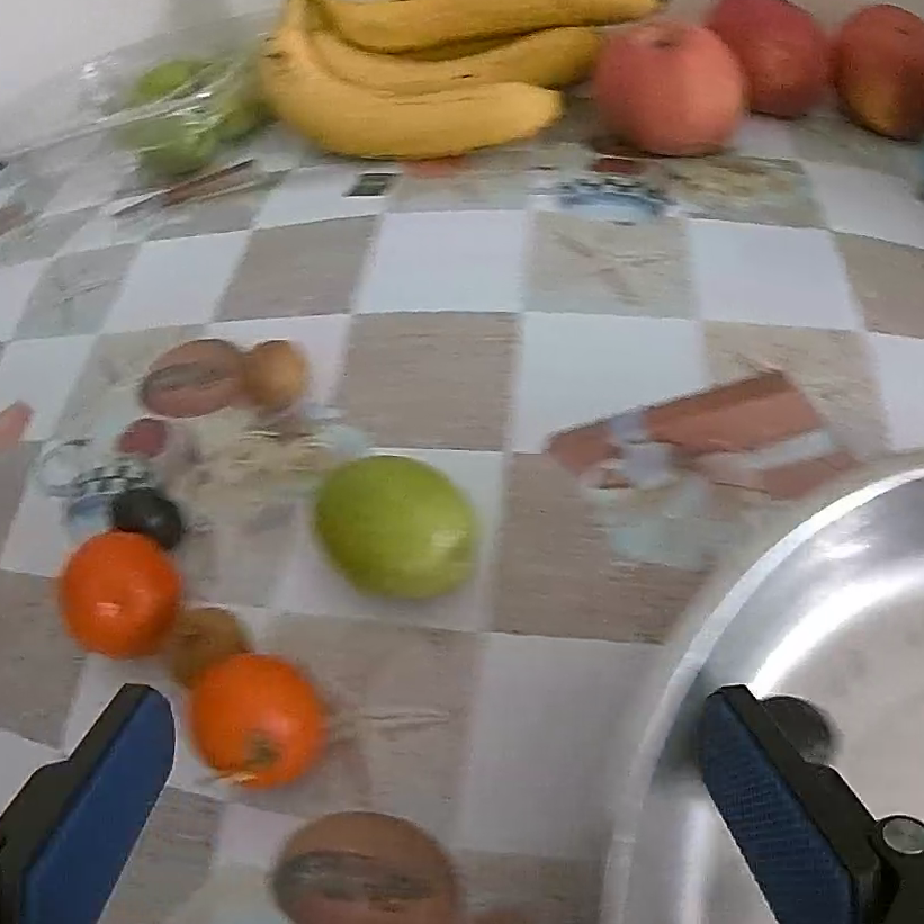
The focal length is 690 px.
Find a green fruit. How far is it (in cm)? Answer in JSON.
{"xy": [392, 523], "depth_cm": 18.0}
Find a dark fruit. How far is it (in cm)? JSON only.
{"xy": [149, 513], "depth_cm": 21.6}
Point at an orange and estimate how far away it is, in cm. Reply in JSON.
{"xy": [117, 584], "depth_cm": 19.0}
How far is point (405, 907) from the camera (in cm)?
15.9
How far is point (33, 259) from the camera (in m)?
0.347
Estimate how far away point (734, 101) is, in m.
0.256
